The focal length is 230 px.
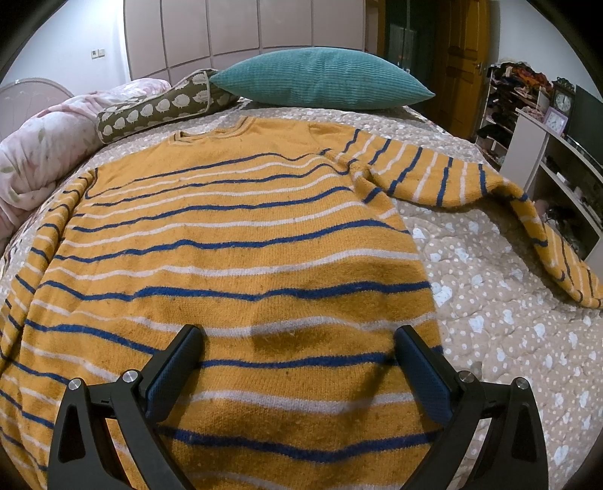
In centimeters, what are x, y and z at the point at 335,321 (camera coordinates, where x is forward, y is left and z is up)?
(9.8, -1.7, -2.7)

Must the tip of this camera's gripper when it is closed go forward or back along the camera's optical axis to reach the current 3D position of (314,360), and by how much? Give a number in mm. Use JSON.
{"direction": "back", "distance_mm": 40}

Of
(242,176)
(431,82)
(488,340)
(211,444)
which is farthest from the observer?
(431,82)

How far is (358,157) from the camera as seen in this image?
0.220m

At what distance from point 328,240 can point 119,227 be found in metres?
0.183

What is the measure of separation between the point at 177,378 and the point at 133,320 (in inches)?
2.13

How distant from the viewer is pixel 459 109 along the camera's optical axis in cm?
164.3

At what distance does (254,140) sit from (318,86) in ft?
0.695

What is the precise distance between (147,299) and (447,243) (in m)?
0.206

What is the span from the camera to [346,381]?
0.272 ft

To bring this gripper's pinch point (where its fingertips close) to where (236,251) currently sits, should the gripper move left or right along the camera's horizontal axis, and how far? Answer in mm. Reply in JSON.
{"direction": "left", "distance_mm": 37}

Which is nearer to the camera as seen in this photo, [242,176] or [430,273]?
[430,273]

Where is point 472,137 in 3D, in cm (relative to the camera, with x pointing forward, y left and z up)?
(157.7, -175.1, 122.2)

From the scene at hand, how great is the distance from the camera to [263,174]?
0.194 m

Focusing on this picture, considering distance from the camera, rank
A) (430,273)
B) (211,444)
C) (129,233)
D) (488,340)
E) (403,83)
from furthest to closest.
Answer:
(403,83), (129,233), (430,273), (488,340), (211,444)

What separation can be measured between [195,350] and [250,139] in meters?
0.248

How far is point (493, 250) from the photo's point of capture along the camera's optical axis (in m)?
0.141

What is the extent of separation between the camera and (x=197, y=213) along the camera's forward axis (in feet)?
0.528

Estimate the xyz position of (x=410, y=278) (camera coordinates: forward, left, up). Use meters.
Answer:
(0.117, -0.062, -0.010)

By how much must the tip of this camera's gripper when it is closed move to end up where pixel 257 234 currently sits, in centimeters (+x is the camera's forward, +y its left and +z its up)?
(1.4, 2.6, 5.2)

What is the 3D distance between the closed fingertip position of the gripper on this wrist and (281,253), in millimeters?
41

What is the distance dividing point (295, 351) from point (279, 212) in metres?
0.097

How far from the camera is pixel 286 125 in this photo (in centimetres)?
27.8

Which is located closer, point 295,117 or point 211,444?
point 211,444

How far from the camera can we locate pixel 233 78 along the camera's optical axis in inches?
12.71

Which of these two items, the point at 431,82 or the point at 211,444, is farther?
the point at 431,82

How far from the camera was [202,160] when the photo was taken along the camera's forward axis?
0.743ft
